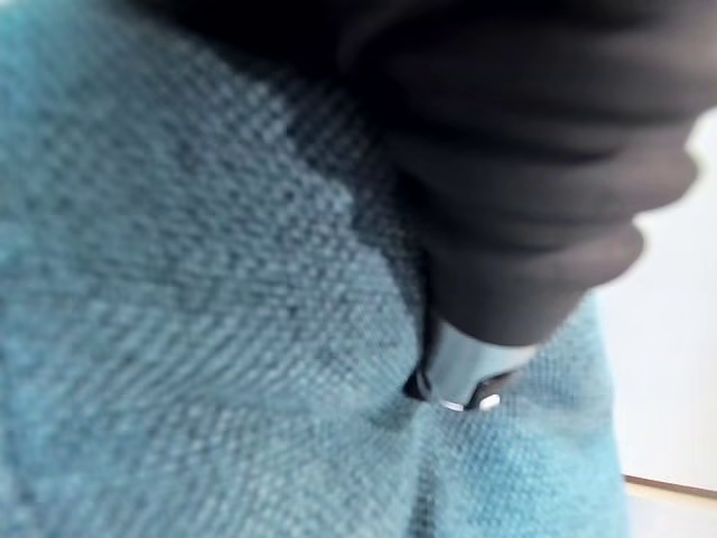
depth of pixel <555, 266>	6.1 centimeters
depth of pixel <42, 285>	3.9 centimeters
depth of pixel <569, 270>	6.3 centimeters
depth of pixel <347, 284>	6.7 centimeters
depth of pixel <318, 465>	6.5 centimeters
